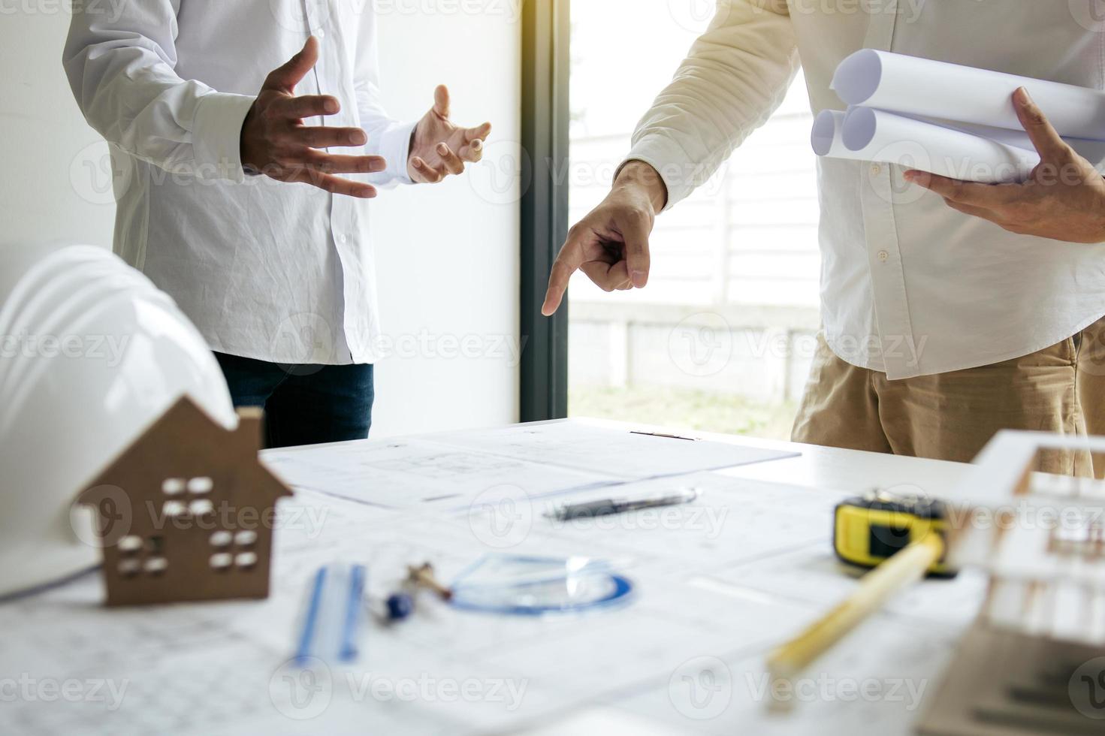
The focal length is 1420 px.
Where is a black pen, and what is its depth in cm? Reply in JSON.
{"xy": [622, 505], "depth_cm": 113.1}
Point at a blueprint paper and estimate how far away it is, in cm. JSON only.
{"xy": [607, 450], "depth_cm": 143.3}
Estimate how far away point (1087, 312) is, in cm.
150.7
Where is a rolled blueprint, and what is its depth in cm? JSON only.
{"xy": [917, 147], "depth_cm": 127.4}
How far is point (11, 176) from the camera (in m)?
2.140
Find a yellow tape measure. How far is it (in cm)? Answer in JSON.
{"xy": [886, 527], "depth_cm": 96.9}
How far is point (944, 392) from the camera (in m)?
1.551
